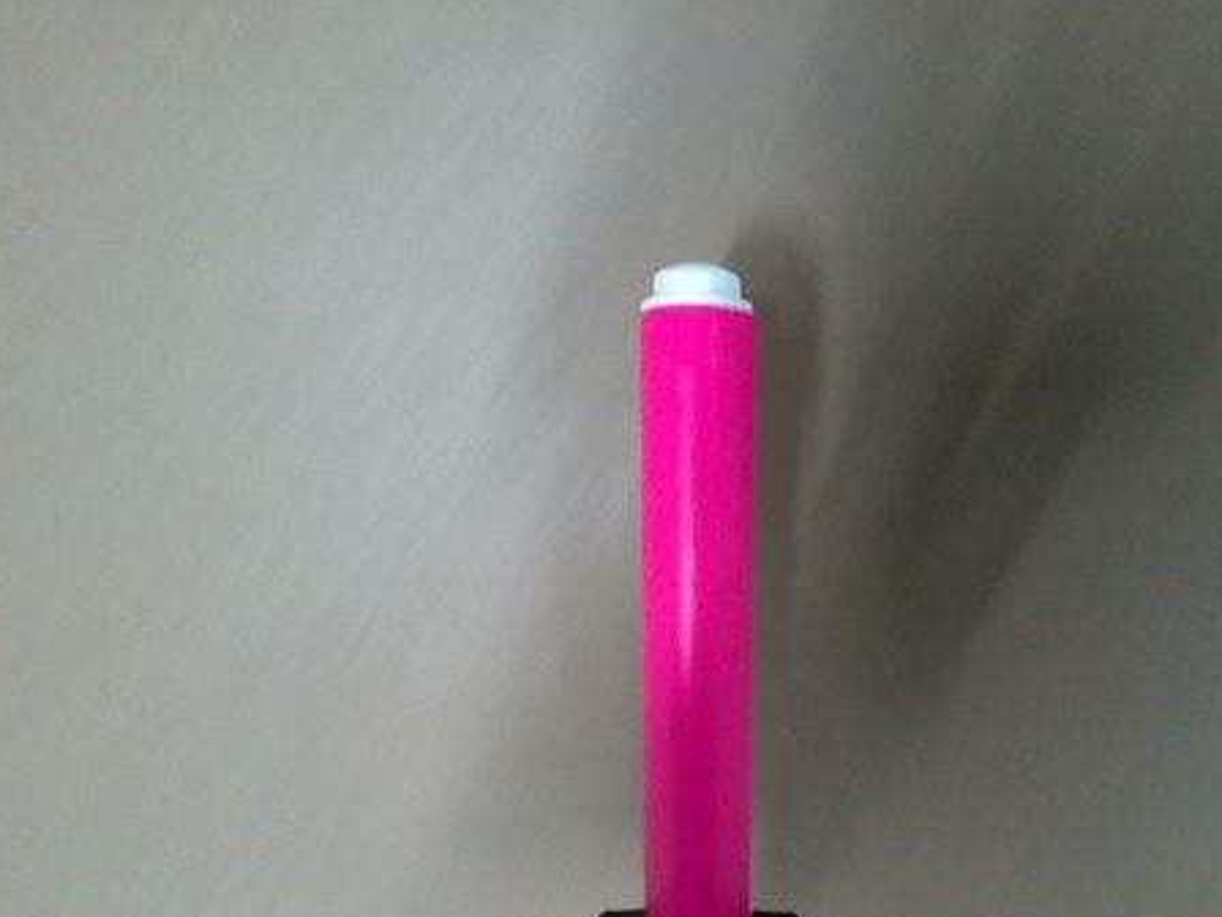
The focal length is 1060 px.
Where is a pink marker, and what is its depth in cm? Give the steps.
Location: (694, 326)
Edges: (645, 627), (751, 627)
Size in the image = 751 − 645 = 106 px
Real size ≈ 1.3 cm
Depth = focal length × real size ÷ size in the image = 1060 × 1.3 ÷ 106 = 13.0 cm
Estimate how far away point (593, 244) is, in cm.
17.0
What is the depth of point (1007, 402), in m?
0.179
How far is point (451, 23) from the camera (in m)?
0.161
